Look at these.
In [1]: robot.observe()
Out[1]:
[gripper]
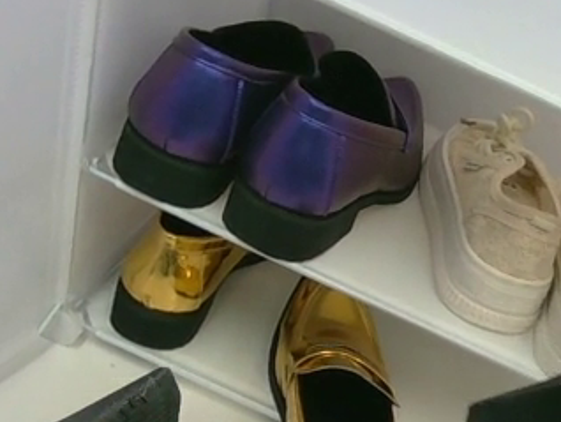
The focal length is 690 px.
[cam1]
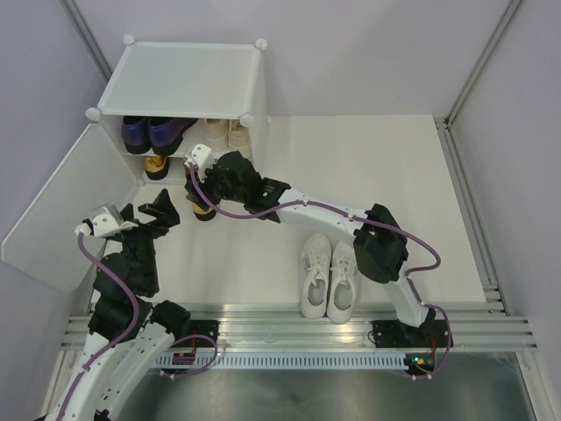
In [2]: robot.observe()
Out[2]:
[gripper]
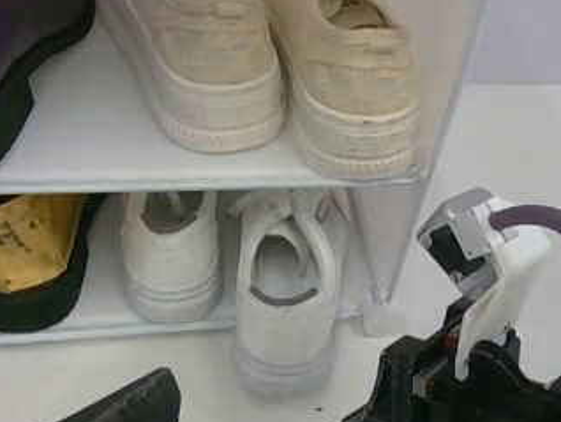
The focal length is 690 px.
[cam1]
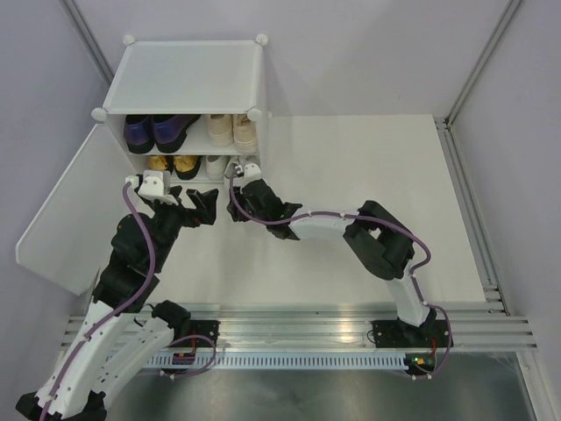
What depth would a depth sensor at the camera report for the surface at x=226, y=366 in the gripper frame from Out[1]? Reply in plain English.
From where the picture was taken, the surface at x=226, y=366 in the gripper frame from Out[1] is about 56.1 cm away.
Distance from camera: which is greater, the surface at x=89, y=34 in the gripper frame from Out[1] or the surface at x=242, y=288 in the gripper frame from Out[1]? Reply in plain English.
Of the surface at x=89, y=34 in the gripper frame from Out[1] and the surface at x=242, y=288 in the gripper frame from Out[1], the one with the larger depth is the surface at x=242, y=288 in the gripper frame from Out[1].
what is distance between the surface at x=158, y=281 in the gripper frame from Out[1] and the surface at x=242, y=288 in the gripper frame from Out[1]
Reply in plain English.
A straight line from the surface at x=158, y=281 in the gripper frame from Out[1] to the surface at x=242, y=288 in the gripper frame from Out[1] would be 12.7 cm long.
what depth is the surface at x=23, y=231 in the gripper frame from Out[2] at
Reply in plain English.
The estimated depth of the surface at x=23, y=231 in the gripper frame from Out[2] from the camera is 46.6 cm.
